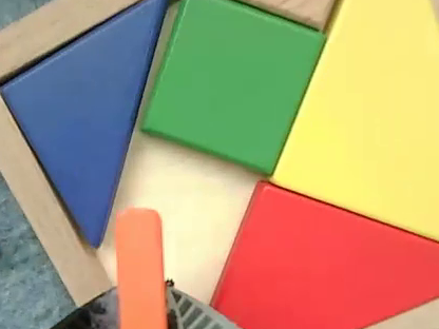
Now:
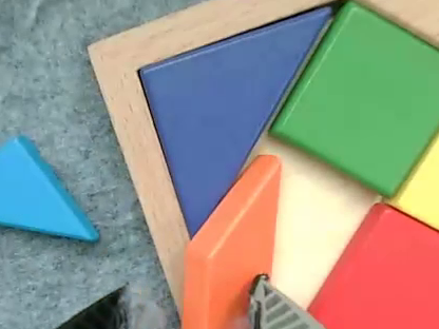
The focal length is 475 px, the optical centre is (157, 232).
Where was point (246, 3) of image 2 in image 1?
[87, 1]
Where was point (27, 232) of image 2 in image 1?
out of view
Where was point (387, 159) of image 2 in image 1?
[255, 137]
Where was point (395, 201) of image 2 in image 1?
[275, 179]
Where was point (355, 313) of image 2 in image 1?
[255, 294]
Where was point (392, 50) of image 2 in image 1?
[238, 26]
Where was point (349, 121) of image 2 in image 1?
[210, 104]
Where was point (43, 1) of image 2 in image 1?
out of view
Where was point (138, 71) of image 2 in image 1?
out of view
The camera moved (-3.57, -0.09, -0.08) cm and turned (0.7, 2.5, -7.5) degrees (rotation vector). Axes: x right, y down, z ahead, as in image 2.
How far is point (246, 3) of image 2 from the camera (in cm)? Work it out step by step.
Match in image 1: (87, 1)
Lens distortion: small
Without the rotation = (87, 1) rotated by (-0.7, -2.5, 7.5) degrees = (97, -2)
Disparity in x = 97 - 246 = -149 px
Pixels from centre = 97 - 157 = -60 px
Depth = (focal length * move right - pixels from centre * move ahead) / disparity = (475 * (-3.57) - (-60) * (-0.08)) / (-149) = (-1695.75 - 4.8) / (-149) = -1700.55 / (-149) = 11.4 cm
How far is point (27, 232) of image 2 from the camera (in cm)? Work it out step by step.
Match in image 1: out of view, so can't triangulate
Depth by eye: about 14.0 cm
